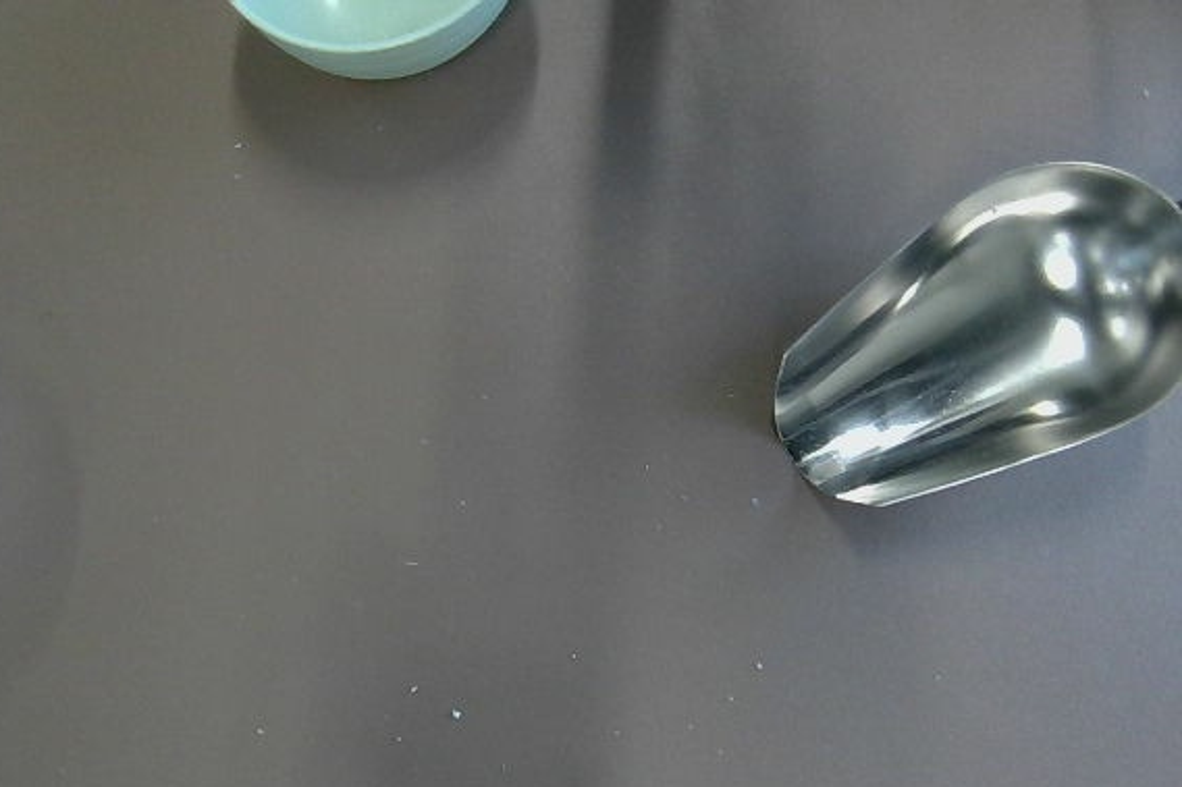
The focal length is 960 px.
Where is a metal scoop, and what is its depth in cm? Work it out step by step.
Position in the image: (1018, 333)
Edge pixels: (932, 226), (1045, 453)
Size in pixels = √((1045 - 932)² + (453 - 226)²) = 254 px
Real size ≈ 9.1 cm
Distance = focal length × real size / size in pixels = 960 × 9.1 / 254 = 34.4 cm
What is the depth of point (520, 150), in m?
0.40
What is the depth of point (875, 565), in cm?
36.2
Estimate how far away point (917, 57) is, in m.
0.39
